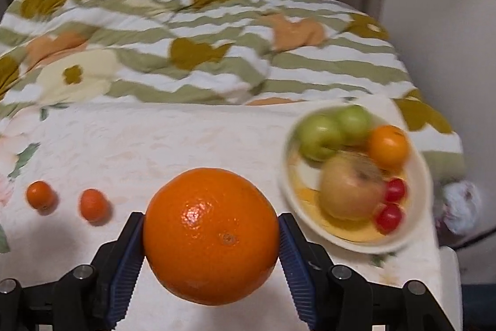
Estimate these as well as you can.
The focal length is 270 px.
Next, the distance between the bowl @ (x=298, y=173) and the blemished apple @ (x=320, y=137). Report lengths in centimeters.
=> about 5.0 centimeters
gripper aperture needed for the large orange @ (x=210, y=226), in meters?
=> about 0.052 meters
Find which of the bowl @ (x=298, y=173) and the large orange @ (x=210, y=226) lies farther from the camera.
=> the bowl
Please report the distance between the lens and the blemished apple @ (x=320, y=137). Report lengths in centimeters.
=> about 27.9 centimeters
